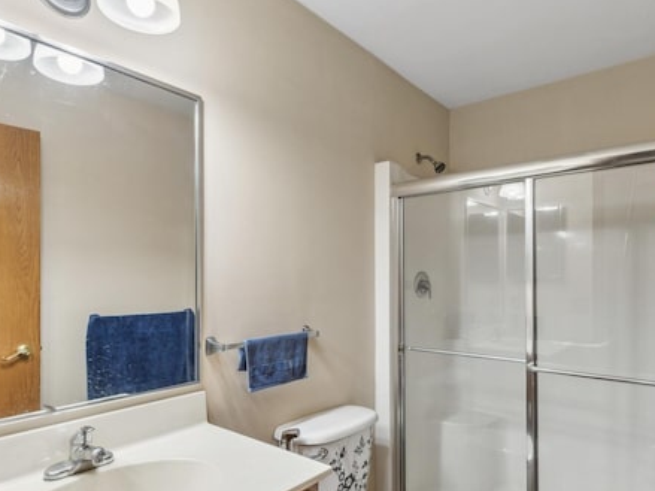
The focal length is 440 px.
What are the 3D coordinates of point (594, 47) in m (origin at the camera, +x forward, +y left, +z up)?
(2.14, -1.28, 0.95)

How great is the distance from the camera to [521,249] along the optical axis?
2.12 metres

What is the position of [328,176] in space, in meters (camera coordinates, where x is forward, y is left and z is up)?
(1.96, -0.01, 0.30)

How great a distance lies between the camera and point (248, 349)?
4.89 feet

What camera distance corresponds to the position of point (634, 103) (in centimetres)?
226

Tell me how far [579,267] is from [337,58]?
1469mm

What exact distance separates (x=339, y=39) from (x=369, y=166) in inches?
23.0

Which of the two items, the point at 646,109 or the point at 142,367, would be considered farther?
the point at 646,109

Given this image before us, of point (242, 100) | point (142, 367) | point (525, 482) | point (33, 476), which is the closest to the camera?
point (33, 476)

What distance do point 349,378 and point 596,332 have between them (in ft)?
3.76

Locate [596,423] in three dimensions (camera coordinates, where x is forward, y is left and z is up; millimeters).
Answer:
(2096, -1311, -868)

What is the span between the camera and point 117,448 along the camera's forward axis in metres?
1.20

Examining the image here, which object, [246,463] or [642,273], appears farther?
[642,273]

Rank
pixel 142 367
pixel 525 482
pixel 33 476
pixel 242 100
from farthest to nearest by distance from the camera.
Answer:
1. pixel 525 482
2. pixel 242 100
3. pixel 142 367
4. pixel 33 476

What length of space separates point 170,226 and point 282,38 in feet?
2.97

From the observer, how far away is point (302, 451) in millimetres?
1558

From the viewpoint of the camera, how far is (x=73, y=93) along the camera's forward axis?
1.21 metres

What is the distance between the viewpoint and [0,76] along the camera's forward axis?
1.08 meters

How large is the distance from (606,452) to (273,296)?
69.9 inches

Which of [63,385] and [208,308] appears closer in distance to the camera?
[63,385]

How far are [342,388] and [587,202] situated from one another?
1417 mm

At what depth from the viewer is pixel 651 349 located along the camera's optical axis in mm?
1953

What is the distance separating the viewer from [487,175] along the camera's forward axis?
1.99 meters
